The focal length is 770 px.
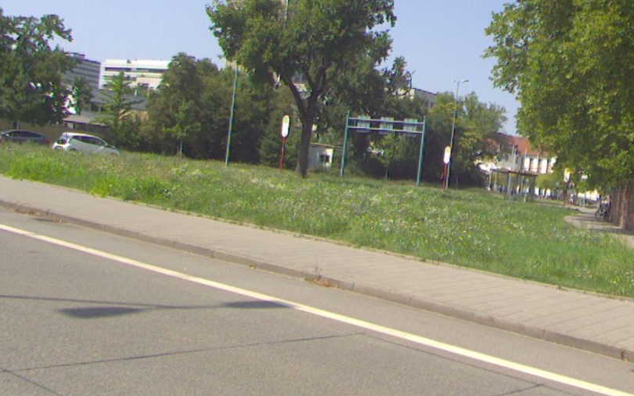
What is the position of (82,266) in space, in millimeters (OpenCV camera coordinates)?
(-2855, 825, 10504)

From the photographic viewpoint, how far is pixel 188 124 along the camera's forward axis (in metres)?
74.4

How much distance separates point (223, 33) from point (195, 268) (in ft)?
98.4

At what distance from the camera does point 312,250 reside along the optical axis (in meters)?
13.7

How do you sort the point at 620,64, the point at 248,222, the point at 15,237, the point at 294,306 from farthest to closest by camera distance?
the point at 620,64 → the point at 248,222 → the point at 15,237 → the point at 294,306

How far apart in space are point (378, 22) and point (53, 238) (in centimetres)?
2799

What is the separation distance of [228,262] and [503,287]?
4.27m

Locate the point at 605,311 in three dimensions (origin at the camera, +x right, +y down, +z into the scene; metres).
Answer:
(3.92, 1.51, 9.98)

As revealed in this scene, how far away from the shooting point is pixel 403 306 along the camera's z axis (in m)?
9.99

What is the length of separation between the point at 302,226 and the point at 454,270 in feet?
13.4

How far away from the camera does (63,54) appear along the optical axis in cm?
7432

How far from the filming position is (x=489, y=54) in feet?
138

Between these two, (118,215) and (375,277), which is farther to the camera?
(118,215)

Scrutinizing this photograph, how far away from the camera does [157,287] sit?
9.45 m

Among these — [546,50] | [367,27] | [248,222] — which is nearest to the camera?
[248,222]

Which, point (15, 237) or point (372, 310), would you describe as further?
point (15, 237)

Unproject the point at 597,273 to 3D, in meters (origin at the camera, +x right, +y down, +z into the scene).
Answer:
(4.57, 1.19, 11.96)

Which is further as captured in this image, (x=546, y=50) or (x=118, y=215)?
(x=546, y=50)

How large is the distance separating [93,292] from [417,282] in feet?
14.8

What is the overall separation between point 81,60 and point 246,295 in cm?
6930

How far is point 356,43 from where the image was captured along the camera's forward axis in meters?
38.1

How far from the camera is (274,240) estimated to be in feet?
48.5

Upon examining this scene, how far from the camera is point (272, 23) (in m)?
38.9
